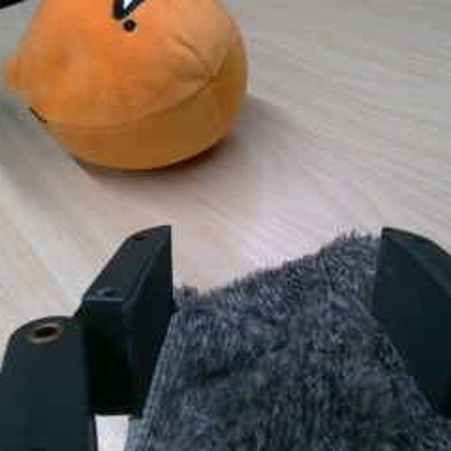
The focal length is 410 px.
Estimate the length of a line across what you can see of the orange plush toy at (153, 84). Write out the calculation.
Actual size ≈ 14.9 cm
Edges: (6, 84), (245, 84)
Apparent size = 245 - 6 = 239 px
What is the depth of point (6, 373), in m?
0.057
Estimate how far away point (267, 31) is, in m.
0.402
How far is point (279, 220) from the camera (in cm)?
22.6
